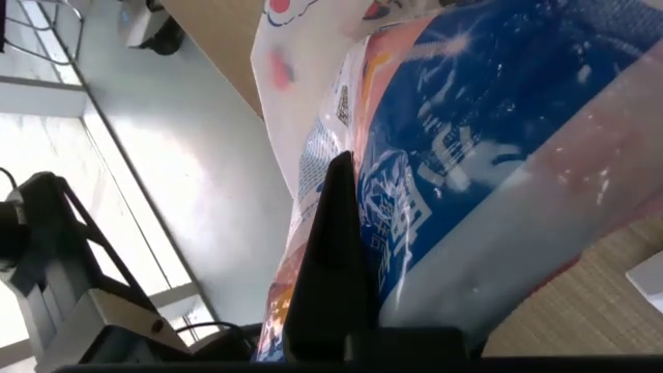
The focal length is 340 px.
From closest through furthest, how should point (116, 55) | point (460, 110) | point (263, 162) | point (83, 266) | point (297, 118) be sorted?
point (460, 110) → point (297, 118) → point (83, 266) → point (263, 162) → point (116, 55)

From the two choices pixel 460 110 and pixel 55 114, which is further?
pixel 55 114

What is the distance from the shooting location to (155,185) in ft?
6.44

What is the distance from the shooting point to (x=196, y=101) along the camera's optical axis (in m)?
1.68

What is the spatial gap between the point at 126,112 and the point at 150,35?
77.6cm

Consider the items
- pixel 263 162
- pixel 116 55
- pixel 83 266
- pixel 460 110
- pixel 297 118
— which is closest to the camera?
pixel 460 110

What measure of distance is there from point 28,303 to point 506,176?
0.54 meters

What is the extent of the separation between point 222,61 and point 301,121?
21.0 cm

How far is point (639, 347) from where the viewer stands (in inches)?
7.68

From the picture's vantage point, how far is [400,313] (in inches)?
2.59

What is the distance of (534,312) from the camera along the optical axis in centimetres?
22.4

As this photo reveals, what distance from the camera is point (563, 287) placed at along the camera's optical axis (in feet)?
0.70

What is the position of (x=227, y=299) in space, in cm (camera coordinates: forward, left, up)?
(166.8, 51.2, -56.4)

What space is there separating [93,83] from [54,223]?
244.7cm

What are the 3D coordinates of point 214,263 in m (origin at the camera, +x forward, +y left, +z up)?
(1.703, 0.585, -0.393)

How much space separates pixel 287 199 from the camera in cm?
138.8

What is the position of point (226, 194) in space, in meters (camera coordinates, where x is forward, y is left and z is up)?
(1.607, 0.496, -0.040)

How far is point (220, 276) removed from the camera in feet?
5.53

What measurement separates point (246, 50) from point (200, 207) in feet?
4.97

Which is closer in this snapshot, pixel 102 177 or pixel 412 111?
pixel 412 111

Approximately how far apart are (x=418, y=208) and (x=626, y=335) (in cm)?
22.1

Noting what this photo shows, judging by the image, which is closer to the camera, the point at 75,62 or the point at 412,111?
the point at 412,111

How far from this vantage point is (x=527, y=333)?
0.23 metres
